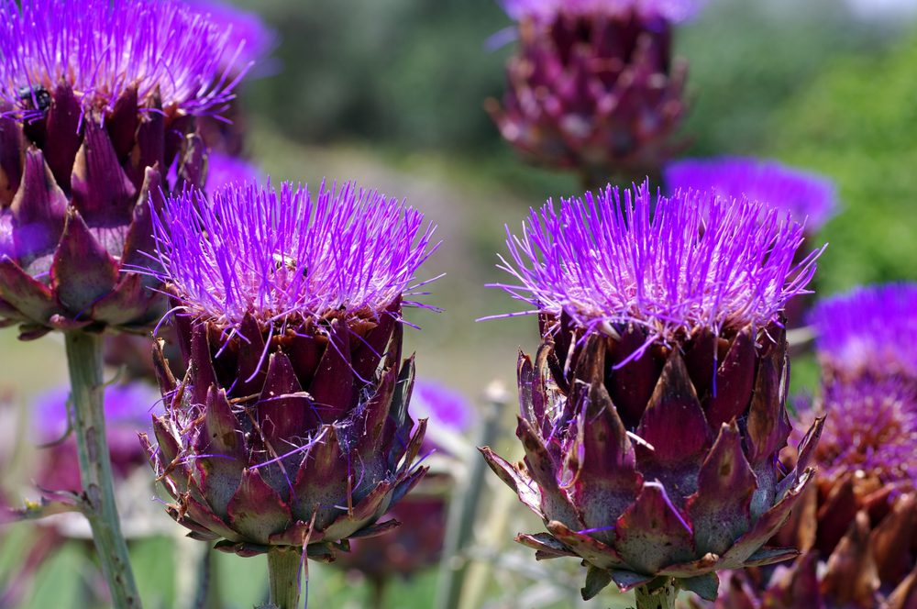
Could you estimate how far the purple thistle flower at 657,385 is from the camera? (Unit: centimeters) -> about 45.0cm
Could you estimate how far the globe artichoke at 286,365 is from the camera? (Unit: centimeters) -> about 46.4cm
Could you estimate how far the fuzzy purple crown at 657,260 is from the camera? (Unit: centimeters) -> about 46.0cm
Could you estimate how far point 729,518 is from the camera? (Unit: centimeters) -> about 44.9cm
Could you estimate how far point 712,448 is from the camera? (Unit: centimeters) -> about 44.8cm
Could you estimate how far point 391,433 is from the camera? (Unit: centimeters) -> about 48.6cm
